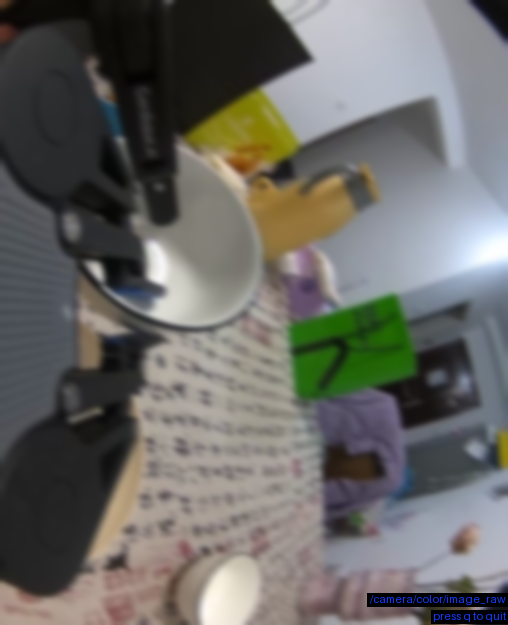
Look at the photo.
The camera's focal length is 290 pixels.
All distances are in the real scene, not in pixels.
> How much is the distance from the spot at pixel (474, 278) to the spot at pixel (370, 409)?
Just about 2.49 meters.
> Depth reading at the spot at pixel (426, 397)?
The spot at pixel (426, 397) sits about 4.04 meters away.
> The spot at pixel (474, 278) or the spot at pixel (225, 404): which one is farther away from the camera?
I think the spot at pixel (474, 278).
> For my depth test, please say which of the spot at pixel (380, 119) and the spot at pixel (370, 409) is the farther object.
The more distant is the spot at pixel (380, 119).
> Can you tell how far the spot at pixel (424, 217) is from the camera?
Estimated at 2.76 meters.
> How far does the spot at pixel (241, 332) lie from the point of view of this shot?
Around 0.51 meters.
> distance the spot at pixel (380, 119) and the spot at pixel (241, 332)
Somewhere around 4.75 meters.
